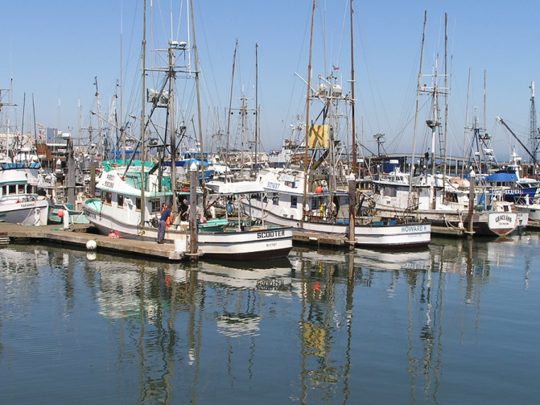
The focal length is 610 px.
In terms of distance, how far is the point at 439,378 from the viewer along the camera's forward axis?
41.3 feet

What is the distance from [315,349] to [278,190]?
62.1 feet

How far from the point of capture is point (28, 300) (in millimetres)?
18233

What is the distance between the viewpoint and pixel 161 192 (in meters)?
26.9

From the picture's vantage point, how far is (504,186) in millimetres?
50952

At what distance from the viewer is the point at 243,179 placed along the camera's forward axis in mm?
37372

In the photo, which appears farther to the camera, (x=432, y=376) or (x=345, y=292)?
(x=345, y=292)

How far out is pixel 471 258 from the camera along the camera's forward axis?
93.0 feet

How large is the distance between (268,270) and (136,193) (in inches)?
298

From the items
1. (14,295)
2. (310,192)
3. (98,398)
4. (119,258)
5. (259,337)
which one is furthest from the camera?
(310,192)

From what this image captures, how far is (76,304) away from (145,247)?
659 cm

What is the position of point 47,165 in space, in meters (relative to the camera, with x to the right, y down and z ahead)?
(-24.00, -4.00, 65.69)

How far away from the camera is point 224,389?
11.8 meters

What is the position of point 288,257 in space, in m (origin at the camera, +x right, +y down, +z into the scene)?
(0.81, 2.41, 26.74)

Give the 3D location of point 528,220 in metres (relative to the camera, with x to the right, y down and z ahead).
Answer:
(17.95, 1.23, 42.24)

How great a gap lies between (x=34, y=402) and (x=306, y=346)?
6141 millimetres

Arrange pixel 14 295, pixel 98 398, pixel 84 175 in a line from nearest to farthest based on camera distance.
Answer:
pixel 98 398
pixel 14 295
pixel 84 175

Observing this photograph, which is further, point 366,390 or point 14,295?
point 14,295

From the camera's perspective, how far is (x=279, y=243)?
983 inches

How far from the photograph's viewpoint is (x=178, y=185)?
28313 millimetres

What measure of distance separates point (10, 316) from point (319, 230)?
17.0 meters

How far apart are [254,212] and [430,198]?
11.5 m

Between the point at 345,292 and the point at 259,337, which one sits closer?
the point at 259,337
